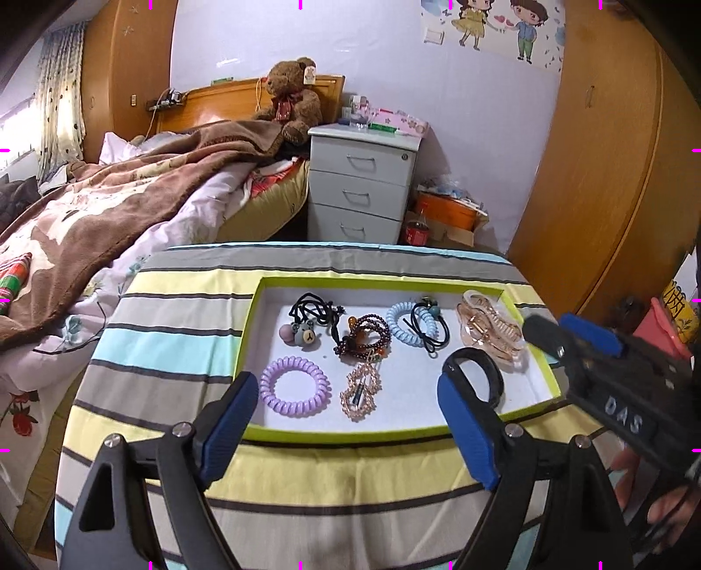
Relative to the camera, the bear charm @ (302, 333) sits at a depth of 22.7 centimetres.
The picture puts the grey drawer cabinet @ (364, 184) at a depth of 92.9 centimetres.
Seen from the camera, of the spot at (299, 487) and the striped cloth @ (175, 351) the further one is the striped cloth @ (175, 351).
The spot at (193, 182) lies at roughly 60.2 centimetres from the camera.
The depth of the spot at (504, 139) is 98.8 centimetres.
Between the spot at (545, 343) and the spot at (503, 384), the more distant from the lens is the spot at (503, 384).
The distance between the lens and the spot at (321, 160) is 90.6 centimetres.
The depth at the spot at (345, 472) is 16.2 centimetres.
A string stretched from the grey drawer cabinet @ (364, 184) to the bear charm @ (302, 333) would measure 84.5 centimetres.
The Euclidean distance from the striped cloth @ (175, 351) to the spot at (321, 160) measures 90.1 centimetres.
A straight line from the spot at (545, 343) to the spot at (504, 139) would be 137.3 centimetres long.
